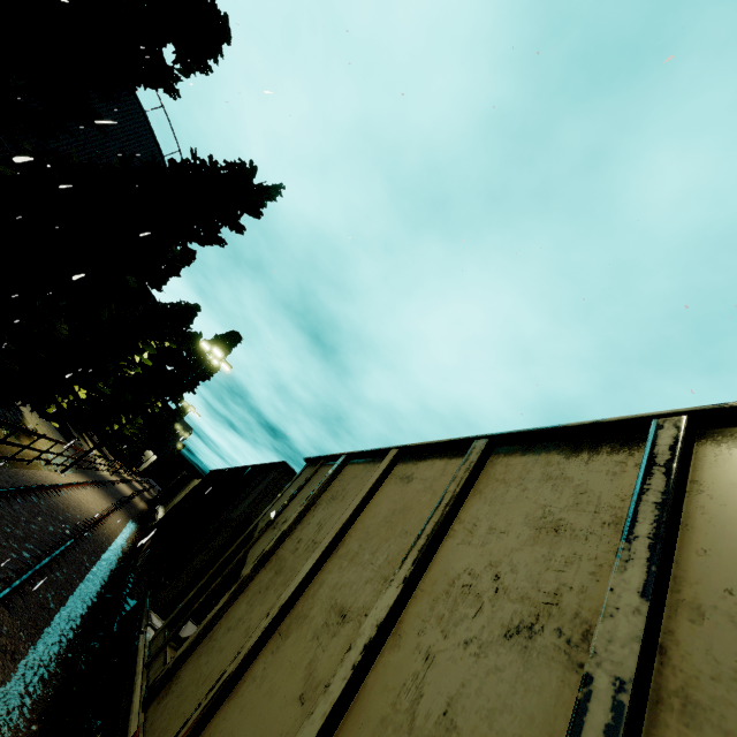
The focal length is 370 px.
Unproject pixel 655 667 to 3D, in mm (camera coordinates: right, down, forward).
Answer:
(857, 891, 1099)

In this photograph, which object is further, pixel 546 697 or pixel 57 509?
pixel 57 509

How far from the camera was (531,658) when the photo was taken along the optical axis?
135 centimetres

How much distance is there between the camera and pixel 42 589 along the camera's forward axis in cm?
738

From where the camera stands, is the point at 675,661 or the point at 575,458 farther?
the point at 575,458

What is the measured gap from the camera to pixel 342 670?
1824mm

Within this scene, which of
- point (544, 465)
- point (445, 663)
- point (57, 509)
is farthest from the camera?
point (57, 509)

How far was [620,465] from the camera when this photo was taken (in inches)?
68.8

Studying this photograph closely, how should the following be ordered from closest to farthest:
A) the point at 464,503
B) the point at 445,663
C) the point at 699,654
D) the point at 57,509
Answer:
the point at 699,654 < the point at 445,663 < the point at 464,503 < the point at 57,509

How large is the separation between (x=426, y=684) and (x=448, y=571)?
20.4 inches

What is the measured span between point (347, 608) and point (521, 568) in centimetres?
120

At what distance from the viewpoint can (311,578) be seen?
2.88 meters

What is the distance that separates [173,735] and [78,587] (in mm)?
9149

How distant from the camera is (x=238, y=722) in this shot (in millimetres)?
2174

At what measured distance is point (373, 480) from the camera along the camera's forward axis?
337cm

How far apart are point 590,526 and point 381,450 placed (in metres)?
2.37

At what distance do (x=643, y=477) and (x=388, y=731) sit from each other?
148 cm

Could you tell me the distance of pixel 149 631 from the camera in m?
4.69

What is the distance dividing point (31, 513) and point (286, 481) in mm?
8979

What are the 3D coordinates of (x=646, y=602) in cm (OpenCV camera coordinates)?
(88, 74, 117)

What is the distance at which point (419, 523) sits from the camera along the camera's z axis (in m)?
2.50

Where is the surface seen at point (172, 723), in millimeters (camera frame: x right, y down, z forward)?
(-1414, 2559, 2654)
